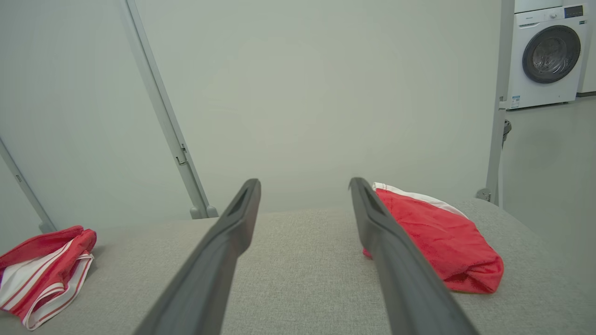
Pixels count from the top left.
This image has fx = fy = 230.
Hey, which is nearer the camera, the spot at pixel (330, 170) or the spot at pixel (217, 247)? The spot at pixel (217, 247)
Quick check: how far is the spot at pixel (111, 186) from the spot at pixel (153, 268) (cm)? 73 centimeters
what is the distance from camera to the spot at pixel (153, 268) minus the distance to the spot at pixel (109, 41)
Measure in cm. -30 centimeters
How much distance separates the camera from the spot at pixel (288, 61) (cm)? 61 centimeters
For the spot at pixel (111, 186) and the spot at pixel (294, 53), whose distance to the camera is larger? The spot at pixel (111, 186)
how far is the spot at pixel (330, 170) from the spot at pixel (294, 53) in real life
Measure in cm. 34 centimeters
